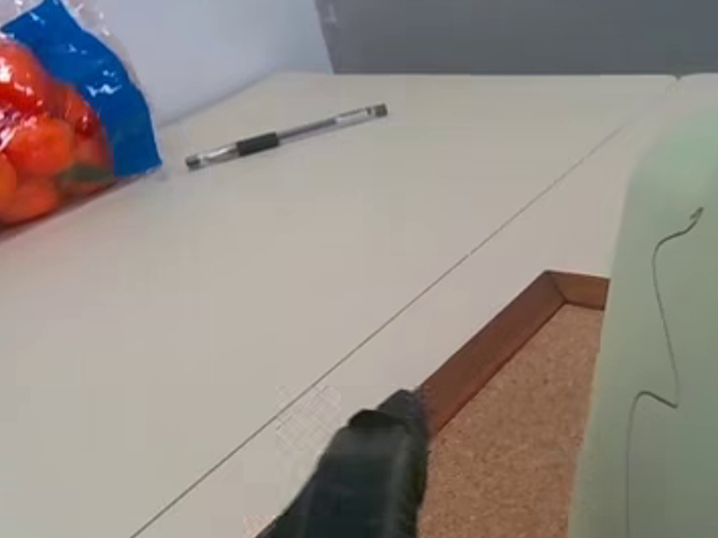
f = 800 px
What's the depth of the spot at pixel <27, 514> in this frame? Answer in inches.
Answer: 10.2 inches
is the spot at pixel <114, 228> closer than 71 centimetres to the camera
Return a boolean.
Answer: true
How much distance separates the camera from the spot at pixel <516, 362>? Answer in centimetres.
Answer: 25.5 centimetres
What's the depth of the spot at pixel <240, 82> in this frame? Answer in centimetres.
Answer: 77.3 centimetres
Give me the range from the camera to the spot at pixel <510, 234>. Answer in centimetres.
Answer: 36.5 centimetres
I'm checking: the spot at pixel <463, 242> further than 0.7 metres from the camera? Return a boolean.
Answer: false
